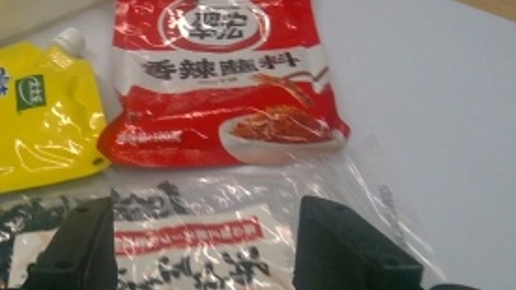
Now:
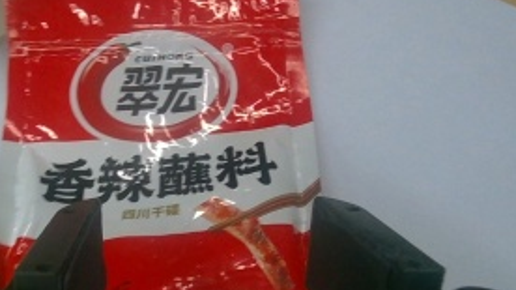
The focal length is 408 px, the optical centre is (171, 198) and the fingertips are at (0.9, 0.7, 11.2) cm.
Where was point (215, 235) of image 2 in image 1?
[263, 86]
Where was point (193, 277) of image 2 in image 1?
[249, 102]
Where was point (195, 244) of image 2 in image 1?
[249, 89]
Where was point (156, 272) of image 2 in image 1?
[224, 100]
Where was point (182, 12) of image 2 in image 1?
out of view
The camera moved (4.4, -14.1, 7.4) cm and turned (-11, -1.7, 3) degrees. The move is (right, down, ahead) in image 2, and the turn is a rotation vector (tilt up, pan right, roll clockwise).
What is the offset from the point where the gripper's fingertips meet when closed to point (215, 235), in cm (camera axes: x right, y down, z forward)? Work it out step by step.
Same point in image 1: (263, 86)
Lens distortion: small
Corrected for the turn = (263, 86) rotated by (11, 1.7, -3) degrees = (275, -11)
Disparity in y = -11 - 235 = -246 px
Pixels from centre = -11 - 198 = -209 px
Depth = (focal length · move down - pixels from centre · move ahead) / disparity = (408 · (-14.1) - (-209) · 7.4) / (-246) = (-5752.8 - (-1546.6)) / (-246) = -4206.2 / (-246) = 17.1 cm
Right of the camera = (x - centre x) · depth / focal length = (215 - 171) · 17.1 / 408 = 1.8 cm
Down from the camera = (y - centre y) · depth / focal length = (235 - 198) · 17.1 / 408 = 1.6 cm
Offset = (right, down, depth) - fingertips = (1.8, 1.6, 17.1) - (0.9, 0.7, 11.2) = (0.9, 0.9, 5.9) cm
Between the fingers? no
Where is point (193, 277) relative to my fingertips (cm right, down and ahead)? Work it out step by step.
Same point in image 1: (249, 102)
Lens distortion: small
Corrected for the turn = (249, 102) rotated by (11, 1.7, -3) degrees = (260, 9)
Disparity in y = 9 - 277 = -268 px
Pixels from centre = 9 - 198 = -189 px
Depth = (focal length · move down - pixels from centre · move ahead) / disparity = (408 · (-14.1) - (-189) · 7.4) / (-268) = (-5752.8 - (-1398.6)) / (-268) = -4354.2 / (-268) = 16.2 cm
Right of the camera = (x - centre x) · depth / focal length = (193 - 171) · 16.2 / 408 = 0.9 cm
Down from the camera = (y - centre y) · depth / focal length = (277 - 198) · 16.2 / 408 = 3.1 cm
Offset = (right, down, depth) - fingertips = (0.9, 3.1, 16.2) - (0.9, 0.7, 11.2) = (0.0, 2.4, 5.0) cm
Between the fingers? no
